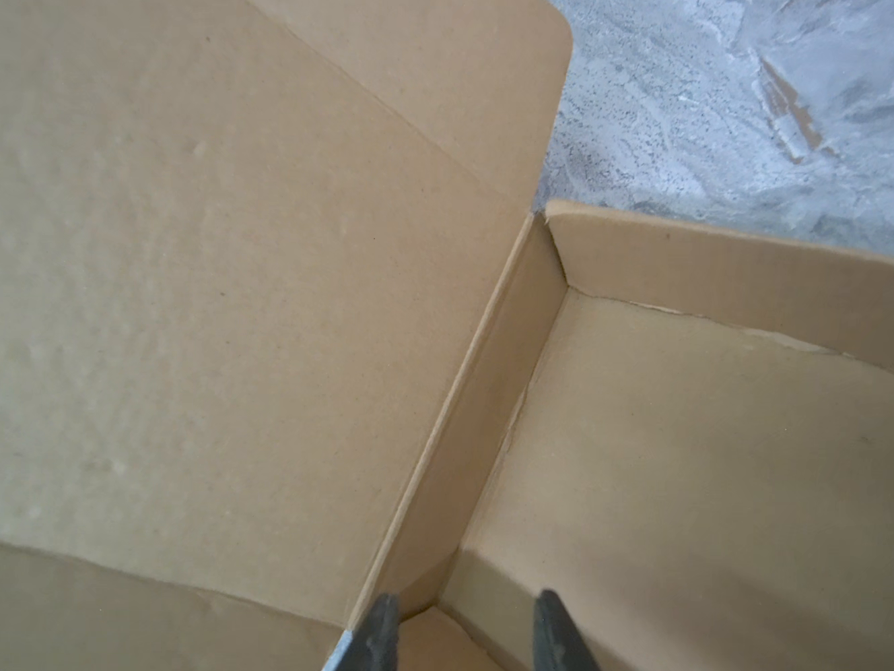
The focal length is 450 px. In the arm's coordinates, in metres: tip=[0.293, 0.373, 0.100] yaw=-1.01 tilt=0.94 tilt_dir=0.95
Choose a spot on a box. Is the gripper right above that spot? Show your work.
Box: pixel (246, 379)
Going straight down, the gripper lands at: (566, 585)
Gap right in the image ≈ -0.045 m
Gap up in the image ≈ 0.048 m
Image right, in the arm's axes = (cos(yaw), sin(yaw)) = (cos(-1.01), sin(-1.01)) = (0.532, -0.847)
Image up, in the arm's axes = (-sin(yaw), cos(yaw)) = (0.847, 0.532)
Move = gap right × image right + gap up × image up = -0.045 × (0.532, -0.847) + 0.048 × (0.847, 0.532) = (0.017, 0.064) m
Goal = tip + move = (0.293, 0.373) + (0.017, 0.064) = (0.310, 0.437) m
Distance to move = √(0.017² + 0.064²) = 0.066 m
Lined up (within 0.02 m)? 0.066 ≥ 0.02, so no
